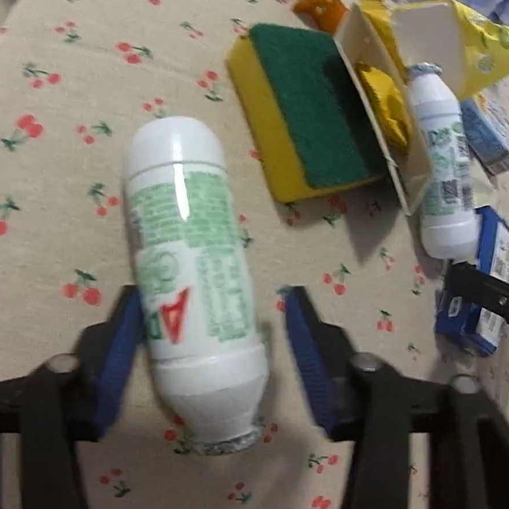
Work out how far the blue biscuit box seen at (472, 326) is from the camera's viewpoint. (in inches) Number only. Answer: 6.4
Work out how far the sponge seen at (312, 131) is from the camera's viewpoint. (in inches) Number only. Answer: 5.7
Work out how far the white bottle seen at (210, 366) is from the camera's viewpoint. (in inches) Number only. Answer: 3.8
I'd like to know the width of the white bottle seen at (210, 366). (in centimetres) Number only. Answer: 3.5
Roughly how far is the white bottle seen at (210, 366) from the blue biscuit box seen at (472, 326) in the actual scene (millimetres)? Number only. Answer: 174
